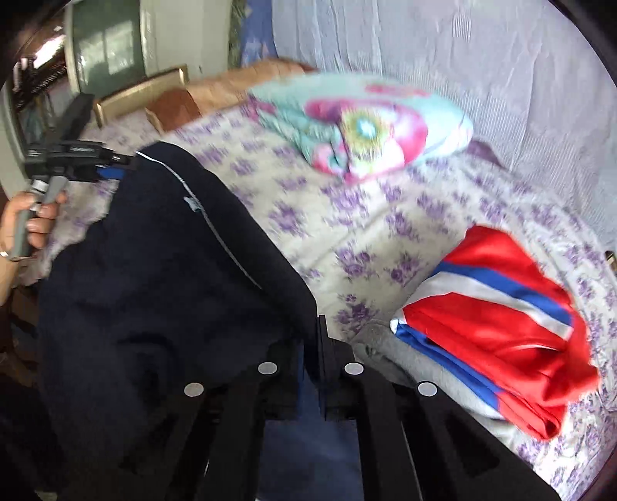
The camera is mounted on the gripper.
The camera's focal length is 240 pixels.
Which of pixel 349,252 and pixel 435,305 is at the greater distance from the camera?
pixel 349,252
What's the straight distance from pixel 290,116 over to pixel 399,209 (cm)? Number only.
28.6
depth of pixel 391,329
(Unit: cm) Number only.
18.9
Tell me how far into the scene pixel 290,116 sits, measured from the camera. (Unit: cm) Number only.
41.7
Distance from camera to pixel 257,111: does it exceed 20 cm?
Yes
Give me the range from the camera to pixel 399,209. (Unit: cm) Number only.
34.8
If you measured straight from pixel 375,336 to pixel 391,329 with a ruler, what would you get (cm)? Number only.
2.3
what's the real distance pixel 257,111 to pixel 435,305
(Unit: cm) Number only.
57.3
